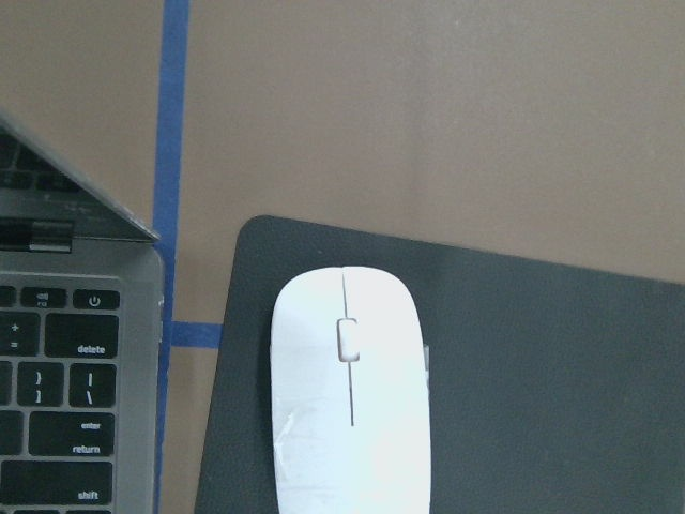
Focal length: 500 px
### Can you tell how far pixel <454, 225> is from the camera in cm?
~20.1 cm

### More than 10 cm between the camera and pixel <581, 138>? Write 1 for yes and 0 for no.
1

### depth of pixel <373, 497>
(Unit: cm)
~18.6 cm

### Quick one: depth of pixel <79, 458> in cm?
~18.8 cm

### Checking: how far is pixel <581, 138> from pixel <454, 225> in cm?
~6.5 cm

